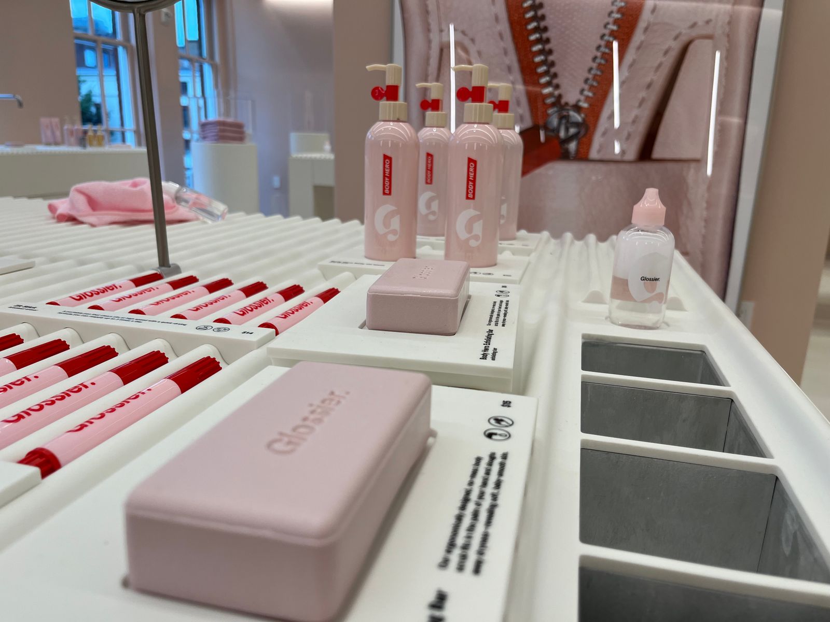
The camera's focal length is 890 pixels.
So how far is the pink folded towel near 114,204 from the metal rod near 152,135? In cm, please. 38.6 centimeters
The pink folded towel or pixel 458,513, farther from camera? the pink folded towel
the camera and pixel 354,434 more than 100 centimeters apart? no
